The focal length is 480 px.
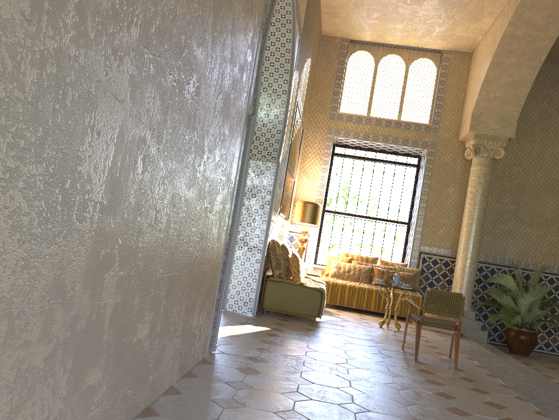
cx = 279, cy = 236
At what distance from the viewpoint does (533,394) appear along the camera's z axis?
6.88 metres

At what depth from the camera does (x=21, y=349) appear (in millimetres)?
2176

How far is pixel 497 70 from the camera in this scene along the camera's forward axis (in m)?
12.3

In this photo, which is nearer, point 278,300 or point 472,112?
point 278,300

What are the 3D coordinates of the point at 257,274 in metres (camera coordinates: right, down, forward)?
(-0.44, 0.75, 9.73)

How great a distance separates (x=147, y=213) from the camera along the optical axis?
3.37m

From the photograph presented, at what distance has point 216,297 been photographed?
5.99 meters

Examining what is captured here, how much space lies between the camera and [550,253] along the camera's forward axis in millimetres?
13916

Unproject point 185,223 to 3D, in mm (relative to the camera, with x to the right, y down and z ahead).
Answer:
(-831, -121, 4290)

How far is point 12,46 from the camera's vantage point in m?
1.82

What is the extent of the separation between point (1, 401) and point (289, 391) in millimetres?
3438

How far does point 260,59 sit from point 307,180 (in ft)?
27.8

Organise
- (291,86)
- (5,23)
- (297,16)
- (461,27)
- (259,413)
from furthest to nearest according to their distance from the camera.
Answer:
(461,27), (291,86), (297,16), (259,413), (5,23)

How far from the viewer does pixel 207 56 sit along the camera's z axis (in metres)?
4.12

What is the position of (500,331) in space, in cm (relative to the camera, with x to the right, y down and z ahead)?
(639, 273, 1399)

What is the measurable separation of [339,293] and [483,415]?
779cm

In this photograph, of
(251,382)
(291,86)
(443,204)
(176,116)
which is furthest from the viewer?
(443,204)

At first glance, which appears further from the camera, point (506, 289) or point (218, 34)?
point (506, 289)

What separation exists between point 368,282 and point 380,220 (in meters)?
2.59

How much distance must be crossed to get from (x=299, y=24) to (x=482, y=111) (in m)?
6.26

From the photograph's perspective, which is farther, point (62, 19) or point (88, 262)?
point (88, 262)

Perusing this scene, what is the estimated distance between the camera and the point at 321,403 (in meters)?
4.92

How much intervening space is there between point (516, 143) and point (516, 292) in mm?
4554
